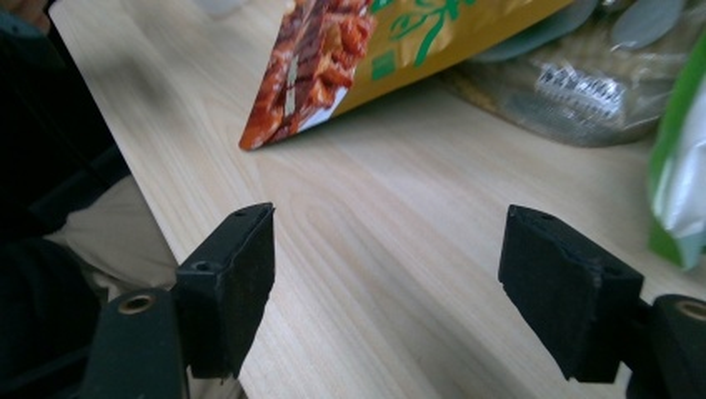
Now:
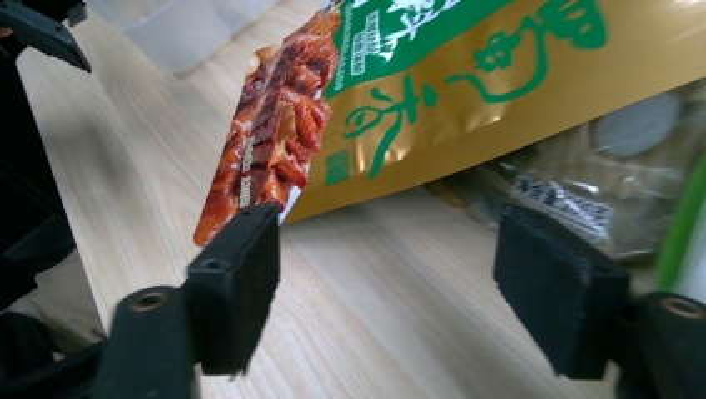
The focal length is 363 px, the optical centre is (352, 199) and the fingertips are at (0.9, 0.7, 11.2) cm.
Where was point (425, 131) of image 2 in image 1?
[466, 23]
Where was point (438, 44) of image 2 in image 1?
out of view
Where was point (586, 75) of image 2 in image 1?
out of view
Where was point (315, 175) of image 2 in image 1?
[361, 75]
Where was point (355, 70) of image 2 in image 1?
out of view
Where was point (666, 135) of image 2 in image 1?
[674, 24]
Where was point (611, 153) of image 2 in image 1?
[626, 47]
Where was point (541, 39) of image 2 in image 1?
out of view
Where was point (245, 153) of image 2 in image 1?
[288, 72]
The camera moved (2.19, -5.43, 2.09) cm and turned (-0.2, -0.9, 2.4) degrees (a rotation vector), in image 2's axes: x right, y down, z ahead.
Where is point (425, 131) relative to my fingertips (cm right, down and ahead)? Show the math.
Match in image 1: (466, 23)
Lens distortion: small
Without the rotation = (466, 23) rotated by (0.2, 0.9, -2.4) degrees = (465, 16)
Parallax in y = 16 − 131 = -115 px
Pixels from centre = 16 − 199 = -183 px
Depth = (focal length × move down − pixels from centre × move ahead) ÷ parallax = (363 × (-5.43) − (-183) × 2.09) ÷ (-115) = (-1971.09 − (-382.47)) ÷ (-115) = -1588.62 ÷ (-115) = 13.8 cm
Right of the camera = (x − centre x) × depth ÷ focal length = (425 − 352) × 13.8 ÷ 363 = 2.8 cm
Down from the camera = (y − centre y) × depth ÷ focal length = (131 − 199) × 13.8 ÷ 363 = -2.6 cm
From the fingertips = (right, down, depth) − fingertips = (2.8, -2.6, 13.8) − (0.9, 0.7, 11.2) = (1.9, -3.3, 2.6) cm
Between the fingers? no
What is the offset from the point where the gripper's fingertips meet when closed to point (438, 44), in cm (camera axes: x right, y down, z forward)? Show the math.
Match in image 1: out of view, so can't triangulate
Estimated depth ≈ 14.5 cm
Right of the camera = (x − centre x) × depth ÷ focal length = (438 − 352) × 14.5 ÷ 363 = 3.4 cm
Down from the camera = (y − centre y) × depth ÷ focal length = (44 − 199) × 14.5 ÷ 363 = -6.2 cm
From the fingertips = (right, down, depth) − fingertips = (3.4, -6.2, 14.5) − (0.9, 0.7, 11.2) = (2.5, -6.9, 3.3) cm
Between the fingers? no
